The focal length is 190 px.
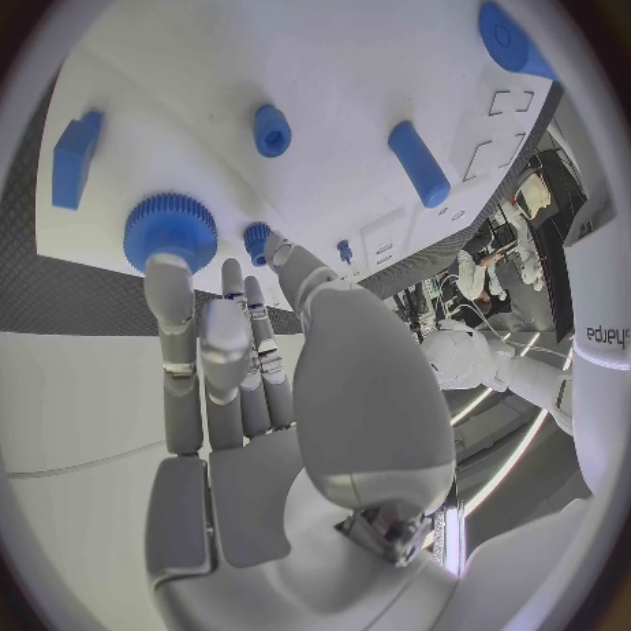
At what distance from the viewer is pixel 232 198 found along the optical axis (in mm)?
98

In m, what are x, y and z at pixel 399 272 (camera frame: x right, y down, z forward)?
(0.199, -0.082, 0.412)

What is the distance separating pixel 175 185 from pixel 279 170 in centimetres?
5.7

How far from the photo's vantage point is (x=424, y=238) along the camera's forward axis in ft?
0.86

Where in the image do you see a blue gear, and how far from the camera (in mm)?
(171, 231), 82 mm

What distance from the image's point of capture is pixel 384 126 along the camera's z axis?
0.07m

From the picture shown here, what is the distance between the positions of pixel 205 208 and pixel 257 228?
41 mm

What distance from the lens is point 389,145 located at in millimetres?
84

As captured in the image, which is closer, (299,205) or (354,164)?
(354,164)

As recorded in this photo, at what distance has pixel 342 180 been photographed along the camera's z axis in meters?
0.11

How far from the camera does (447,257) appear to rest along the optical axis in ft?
1.53

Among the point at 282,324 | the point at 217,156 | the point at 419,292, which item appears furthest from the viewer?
the point at 419,292

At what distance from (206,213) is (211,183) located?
18mm

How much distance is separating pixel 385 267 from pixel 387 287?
0.19 meters

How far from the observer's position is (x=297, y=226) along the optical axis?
5.61 inches

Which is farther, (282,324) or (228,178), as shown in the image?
(282,324)

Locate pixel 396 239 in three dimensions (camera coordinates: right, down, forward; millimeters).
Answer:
(107, -80, 224)

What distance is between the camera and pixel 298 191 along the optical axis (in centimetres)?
10.8
